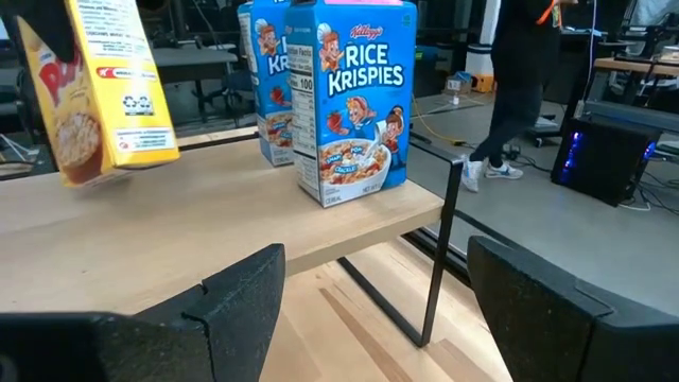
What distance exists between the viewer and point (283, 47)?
0.258 meters

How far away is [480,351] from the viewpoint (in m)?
0.303

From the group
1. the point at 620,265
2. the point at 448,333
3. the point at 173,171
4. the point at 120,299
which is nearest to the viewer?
the point at 120,299

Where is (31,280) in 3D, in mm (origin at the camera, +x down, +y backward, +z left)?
(43, -165, 153)

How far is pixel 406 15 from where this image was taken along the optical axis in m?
0.206

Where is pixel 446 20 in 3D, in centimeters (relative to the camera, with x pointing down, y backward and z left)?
(-244.4, -488.1, -143.3)

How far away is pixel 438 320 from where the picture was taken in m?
0.334

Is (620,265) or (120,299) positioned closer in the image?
(120,299)

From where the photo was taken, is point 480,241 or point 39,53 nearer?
point 480,241

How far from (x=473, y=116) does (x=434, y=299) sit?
4054 millimetres

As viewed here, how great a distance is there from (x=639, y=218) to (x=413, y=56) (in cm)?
259.0

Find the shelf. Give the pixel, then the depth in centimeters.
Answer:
[191,216], 21.8 centimeters

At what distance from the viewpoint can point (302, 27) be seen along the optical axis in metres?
0.189

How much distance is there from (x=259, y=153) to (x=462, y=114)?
4.099m

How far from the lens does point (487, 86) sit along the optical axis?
491.0 cm

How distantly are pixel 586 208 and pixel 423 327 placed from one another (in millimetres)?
2410

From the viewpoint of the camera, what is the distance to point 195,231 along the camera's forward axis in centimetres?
20.4

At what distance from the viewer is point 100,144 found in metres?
0.182
